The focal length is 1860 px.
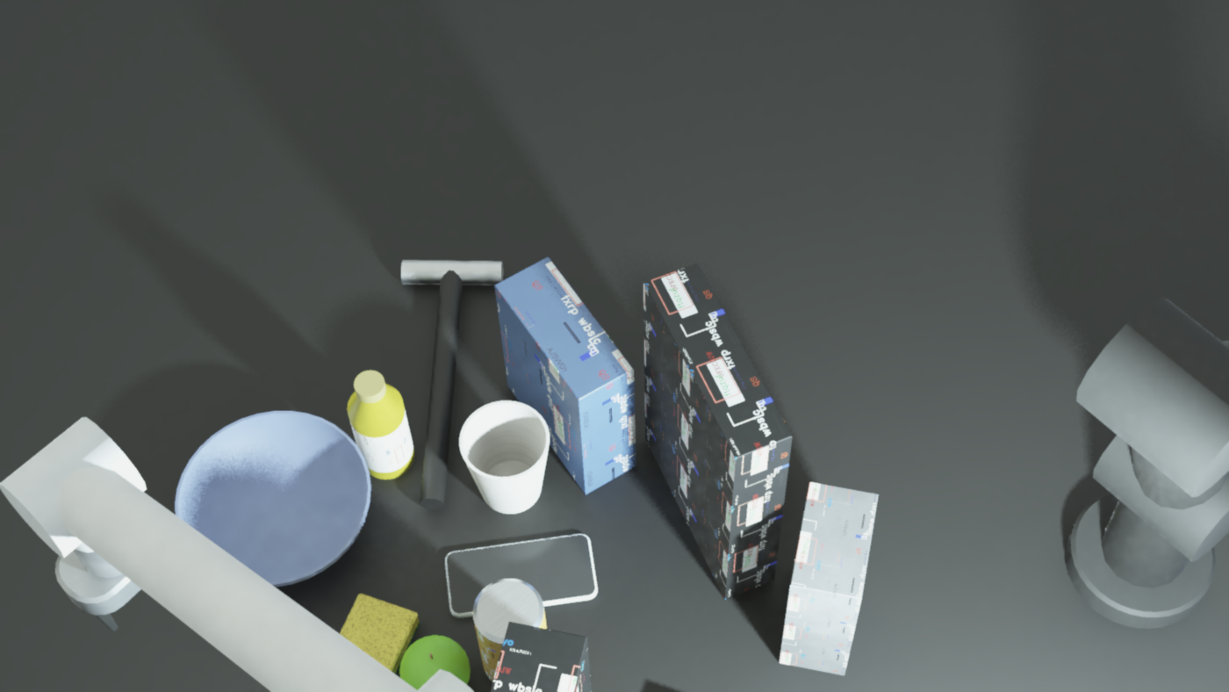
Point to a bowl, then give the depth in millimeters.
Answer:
(277, 493), 1924 millimeters

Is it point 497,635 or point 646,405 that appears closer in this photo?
point 497,635

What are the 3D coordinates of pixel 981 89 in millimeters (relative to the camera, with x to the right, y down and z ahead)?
(432, -303, 2194)

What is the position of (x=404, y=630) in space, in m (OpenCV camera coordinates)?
(-0.205, 0.278, 1.818)

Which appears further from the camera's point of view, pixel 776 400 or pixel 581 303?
pixel 776 400

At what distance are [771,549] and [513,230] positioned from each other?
517mm

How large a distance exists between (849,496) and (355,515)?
0.512m

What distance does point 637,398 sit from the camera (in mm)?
1980

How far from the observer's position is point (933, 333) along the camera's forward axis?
2.016 meters

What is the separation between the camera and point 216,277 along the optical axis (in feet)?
6.804

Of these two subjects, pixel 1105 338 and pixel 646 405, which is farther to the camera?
pixel 1105 338

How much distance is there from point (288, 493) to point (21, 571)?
10.92 inches

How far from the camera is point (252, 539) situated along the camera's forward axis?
1.896 metres

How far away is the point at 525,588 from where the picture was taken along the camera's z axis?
1.733m

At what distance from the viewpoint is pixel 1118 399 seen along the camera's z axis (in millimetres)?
1433

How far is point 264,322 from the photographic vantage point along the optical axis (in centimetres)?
204.0

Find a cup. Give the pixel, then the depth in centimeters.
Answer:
(506, 453), 192.8 centimeters

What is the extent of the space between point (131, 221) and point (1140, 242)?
1.137 m

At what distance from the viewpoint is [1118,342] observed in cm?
143.1
